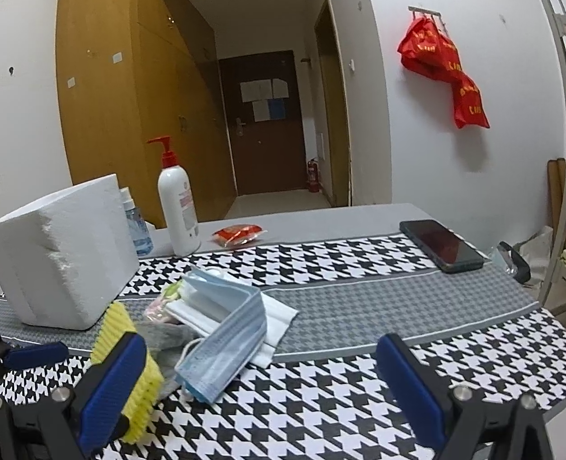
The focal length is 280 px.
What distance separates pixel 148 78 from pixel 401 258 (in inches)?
66.09

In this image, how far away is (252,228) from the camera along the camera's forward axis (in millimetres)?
452

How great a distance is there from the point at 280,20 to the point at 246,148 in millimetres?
1992

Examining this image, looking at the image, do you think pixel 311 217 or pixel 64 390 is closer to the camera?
pixel 64 390

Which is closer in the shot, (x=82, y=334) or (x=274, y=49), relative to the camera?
(x=82, y=334)

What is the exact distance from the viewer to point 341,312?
0.270 meters

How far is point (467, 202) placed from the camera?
1.324 m

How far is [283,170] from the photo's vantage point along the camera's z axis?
387.6cm

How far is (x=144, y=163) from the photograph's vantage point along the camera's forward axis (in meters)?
1.366

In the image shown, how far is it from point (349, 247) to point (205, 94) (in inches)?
111.85

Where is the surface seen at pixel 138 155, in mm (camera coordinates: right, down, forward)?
(-788, -428, 1346)

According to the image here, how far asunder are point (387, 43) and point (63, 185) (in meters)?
1.945

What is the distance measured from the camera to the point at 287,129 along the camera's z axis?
144.65 inches

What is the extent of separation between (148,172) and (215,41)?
2960mm

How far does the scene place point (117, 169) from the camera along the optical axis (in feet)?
4.482

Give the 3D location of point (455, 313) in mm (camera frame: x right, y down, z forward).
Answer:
(183, 82, 241)

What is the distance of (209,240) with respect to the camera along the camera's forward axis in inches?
19.39

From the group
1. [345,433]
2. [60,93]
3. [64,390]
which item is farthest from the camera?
[60,93]

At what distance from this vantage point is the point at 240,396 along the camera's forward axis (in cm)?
18.3

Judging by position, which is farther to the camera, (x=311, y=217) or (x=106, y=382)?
(x=311, y=217)

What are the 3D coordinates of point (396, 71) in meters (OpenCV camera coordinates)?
(0.558, -0.773, 1.105)

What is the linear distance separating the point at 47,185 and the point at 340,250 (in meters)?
1.613

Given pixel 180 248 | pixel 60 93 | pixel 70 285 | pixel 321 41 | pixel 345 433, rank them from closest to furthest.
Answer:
1. pixel 345 433
2. pixel 70 285
3. pixel 180 248
4. pixel 60 93
5. pixel 321 41
